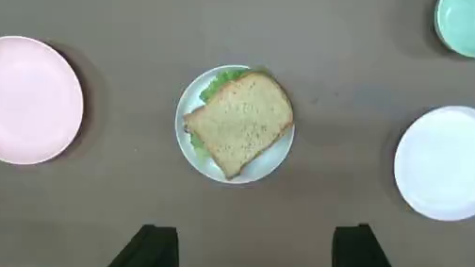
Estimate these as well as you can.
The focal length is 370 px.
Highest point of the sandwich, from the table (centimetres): 7.3
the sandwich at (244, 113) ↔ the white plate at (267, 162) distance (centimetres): 10.5
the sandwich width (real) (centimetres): 14.2
